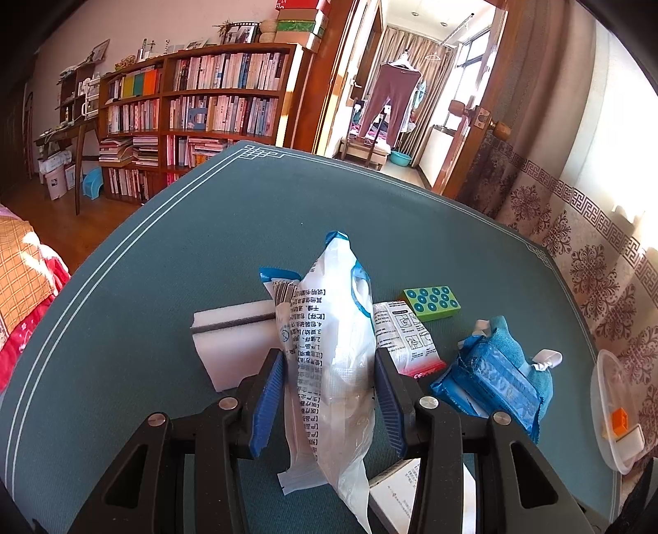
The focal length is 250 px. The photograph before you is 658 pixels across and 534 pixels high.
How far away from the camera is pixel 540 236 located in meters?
0.53

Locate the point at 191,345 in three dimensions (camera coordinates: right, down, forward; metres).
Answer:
(-0.099, 0.040, 0.157)

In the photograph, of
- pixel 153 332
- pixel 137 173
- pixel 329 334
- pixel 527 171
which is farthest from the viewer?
pixel 137 173

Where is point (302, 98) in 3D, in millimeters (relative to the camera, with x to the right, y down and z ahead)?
(-150, -1020, 1072)

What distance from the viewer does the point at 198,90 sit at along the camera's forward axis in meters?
0.92

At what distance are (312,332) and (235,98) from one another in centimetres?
141.5

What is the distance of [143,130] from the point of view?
3.515 feet

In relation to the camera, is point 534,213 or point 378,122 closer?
point 534,213

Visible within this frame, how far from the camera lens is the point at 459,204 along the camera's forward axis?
46.8 cm

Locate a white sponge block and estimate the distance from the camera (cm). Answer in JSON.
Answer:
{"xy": [230, 341], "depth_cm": 12.2}

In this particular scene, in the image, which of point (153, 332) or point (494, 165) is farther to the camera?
point (494, 165)

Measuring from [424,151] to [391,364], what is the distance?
438.0cm

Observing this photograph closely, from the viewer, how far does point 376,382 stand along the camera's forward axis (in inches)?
4.07

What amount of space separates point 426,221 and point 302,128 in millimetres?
1176

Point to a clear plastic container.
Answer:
(617,419)

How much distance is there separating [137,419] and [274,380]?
111 mm

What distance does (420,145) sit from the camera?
351.0cm

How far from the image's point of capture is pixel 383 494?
0.348 ft

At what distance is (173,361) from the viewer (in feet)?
0.47
